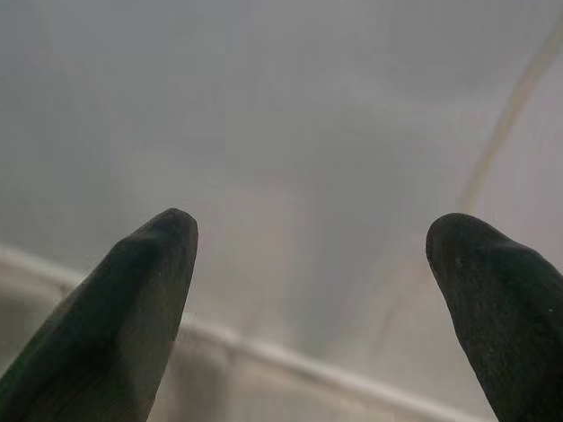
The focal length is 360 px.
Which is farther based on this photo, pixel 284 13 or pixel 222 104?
pixel 222 104

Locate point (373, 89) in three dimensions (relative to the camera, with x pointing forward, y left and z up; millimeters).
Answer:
(192, -49, 64)

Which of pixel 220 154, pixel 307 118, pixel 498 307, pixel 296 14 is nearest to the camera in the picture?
pixel 498 307

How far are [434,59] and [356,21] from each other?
0.135 feet

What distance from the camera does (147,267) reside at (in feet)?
0.223

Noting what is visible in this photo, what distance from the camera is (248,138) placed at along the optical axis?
252 mm

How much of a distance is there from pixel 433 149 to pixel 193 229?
163 millimetres

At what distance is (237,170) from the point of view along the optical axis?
282 millimetres

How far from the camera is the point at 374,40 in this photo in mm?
173

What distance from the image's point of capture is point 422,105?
0.192 m

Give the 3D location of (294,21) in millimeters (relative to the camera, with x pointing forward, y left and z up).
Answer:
(179, -7, 94)

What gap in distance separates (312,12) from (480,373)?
16.3 cm

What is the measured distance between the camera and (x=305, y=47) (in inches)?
7.35

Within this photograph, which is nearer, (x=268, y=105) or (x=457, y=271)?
(x=457, y=271)

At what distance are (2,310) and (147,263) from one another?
97.9cm

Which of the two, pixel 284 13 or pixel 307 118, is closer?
pixel 284 13

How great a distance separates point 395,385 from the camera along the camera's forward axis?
56.9 cm

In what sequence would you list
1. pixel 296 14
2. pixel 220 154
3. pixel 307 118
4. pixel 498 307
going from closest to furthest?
pixel 498 307, pixel 296 14, pixel 307 118, pixel 220 154

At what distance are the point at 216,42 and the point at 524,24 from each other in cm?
14.8

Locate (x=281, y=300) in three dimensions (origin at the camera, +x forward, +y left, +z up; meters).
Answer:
(0.450, 0.000, -0.111)

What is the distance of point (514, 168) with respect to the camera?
20.5 cm

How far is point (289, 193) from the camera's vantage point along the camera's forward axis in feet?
0.934
